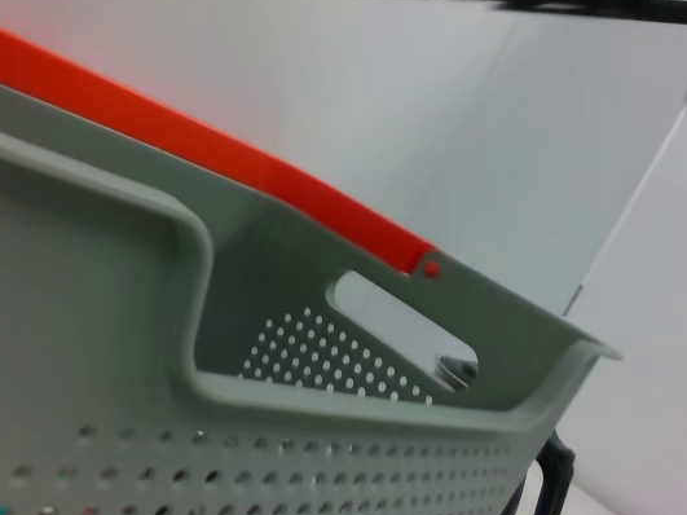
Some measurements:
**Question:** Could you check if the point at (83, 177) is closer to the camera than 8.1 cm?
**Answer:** No

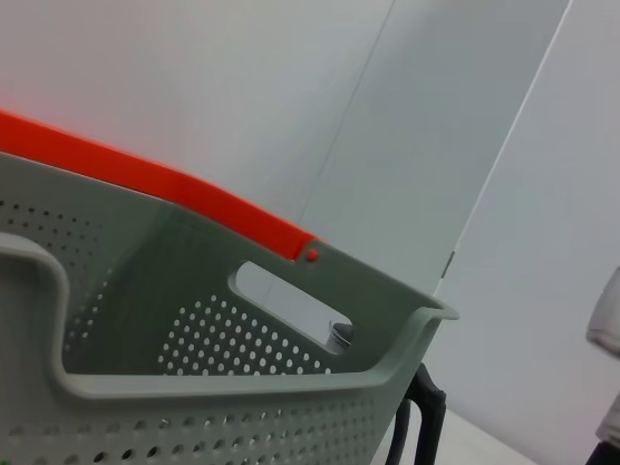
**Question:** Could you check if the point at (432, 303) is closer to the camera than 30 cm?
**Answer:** No

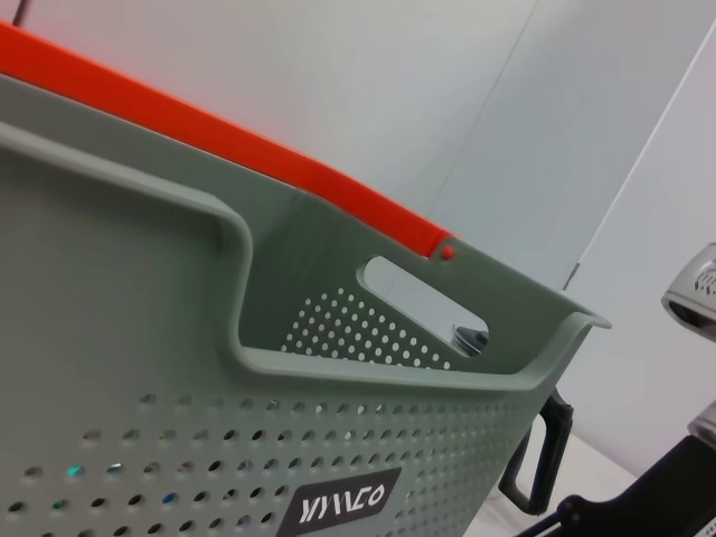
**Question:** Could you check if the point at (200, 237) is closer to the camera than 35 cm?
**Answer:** Yes

